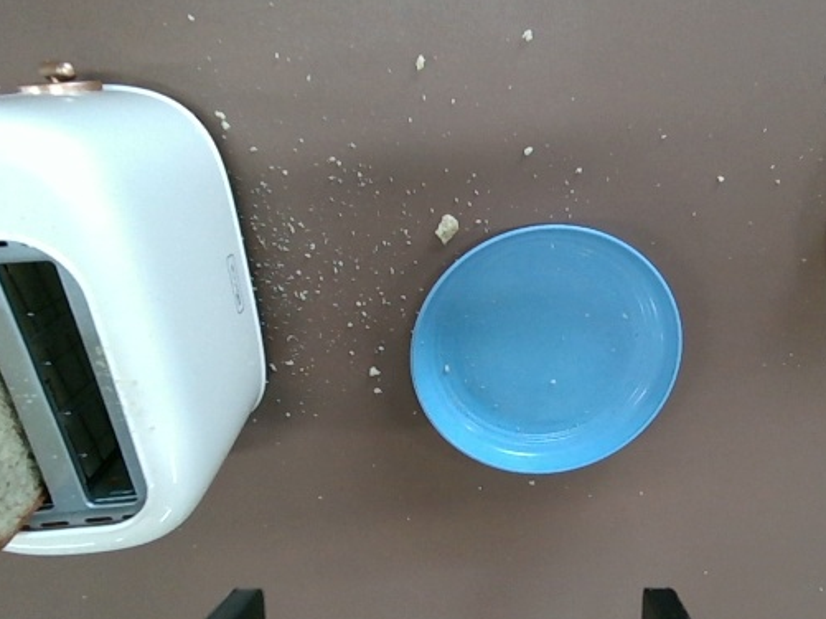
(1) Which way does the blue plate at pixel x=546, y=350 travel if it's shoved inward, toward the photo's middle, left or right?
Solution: Left
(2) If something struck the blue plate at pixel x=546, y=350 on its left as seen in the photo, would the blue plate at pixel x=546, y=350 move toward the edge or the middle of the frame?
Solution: The edge
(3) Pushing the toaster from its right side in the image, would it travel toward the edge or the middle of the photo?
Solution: The edge
